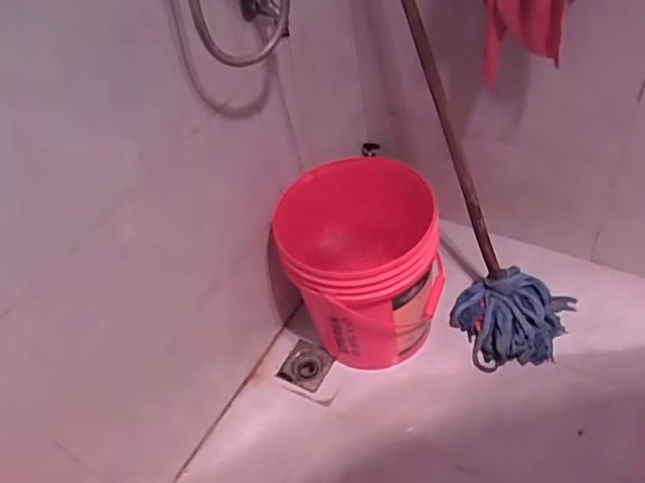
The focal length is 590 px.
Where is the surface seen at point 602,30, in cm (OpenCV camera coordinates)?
(44.1, -33.1, 90.1)

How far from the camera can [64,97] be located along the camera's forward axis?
754 millimetres

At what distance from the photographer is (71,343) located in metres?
0.83

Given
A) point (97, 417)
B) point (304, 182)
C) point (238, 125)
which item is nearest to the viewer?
point (97, 417)

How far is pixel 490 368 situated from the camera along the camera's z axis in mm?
1185

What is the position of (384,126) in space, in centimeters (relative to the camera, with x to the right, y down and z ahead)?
(14.9, -27.0, 137.9)

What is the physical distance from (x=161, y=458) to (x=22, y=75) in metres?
0.71

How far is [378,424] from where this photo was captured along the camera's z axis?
1143 millimetres

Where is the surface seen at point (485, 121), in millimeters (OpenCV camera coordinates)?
(330, -242, 1169)

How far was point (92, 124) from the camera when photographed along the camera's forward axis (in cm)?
78.7

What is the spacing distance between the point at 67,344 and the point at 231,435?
0.46 m

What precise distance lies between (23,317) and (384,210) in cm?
70.3

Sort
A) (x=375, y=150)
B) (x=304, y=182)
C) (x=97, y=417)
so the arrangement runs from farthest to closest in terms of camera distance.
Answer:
(x=375, y=150), (x=304, y=182), (x=97, y=417)

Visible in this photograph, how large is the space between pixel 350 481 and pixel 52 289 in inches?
24.51

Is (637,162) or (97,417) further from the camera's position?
(637,162)

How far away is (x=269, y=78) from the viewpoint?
3.326 ft

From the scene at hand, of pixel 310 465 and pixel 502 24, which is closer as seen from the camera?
pixel 502 24

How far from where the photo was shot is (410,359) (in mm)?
1232

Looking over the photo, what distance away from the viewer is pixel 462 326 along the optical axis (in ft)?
4.12

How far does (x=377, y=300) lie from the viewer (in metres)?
1.04

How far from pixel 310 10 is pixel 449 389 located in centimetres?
75.6

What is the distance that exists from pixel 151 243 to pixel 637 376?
0.93 meters

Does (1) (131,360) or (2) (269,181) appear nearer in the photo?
(1) (131,360)
